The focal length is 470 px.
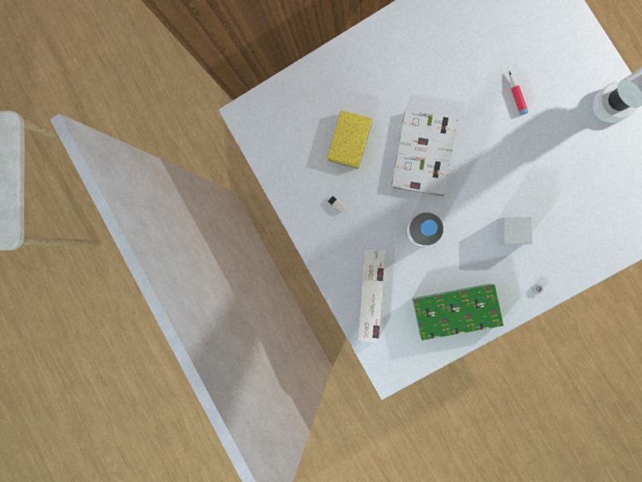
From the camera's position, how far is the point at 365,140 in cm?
103.5

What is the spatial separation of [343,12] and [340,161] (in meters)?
0.70

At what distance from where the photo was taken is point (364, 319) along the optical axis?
39.93 inches

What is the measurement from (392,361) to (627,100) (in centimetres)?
70.1

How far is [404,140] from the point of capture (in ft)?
3.39

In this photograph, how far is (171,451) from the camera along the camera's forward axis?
1.86 meters

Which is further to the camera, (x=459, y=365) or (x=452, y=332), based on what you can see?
(x=459, y=365)

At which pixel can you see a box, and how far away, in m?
[371,296], 1.014 m

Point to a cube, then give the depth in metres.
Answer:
(514, 230), 0.966 metres

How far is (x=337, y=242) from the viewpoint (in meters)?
1.06

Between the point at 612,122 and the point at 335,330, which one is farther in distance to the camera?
the point at 335,330

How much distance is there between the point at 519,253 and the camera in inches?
40.04

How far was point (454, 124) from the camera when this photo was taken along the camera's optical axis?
102.1cm

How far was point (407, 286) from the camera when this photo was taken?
104.1cm

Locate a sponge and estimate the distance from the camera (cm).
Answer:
(349, 139), 103.8 cm

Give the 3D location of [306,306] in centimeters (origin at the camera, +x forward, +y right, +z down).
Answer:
(181.6, -5.8, 25.4)

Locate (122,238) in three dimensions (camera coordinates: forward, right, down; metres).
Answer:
(0.799, -0.339, -0.003)

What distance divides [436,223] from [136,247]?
54.7cm

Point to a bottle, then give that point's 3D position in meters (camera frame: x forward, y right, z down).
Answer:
[424,229], at (0.891, 0.198, -0.022)

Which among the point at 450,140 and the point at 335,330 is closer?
the point at 450,140

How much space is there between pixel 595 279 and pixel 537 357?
2.706 ft
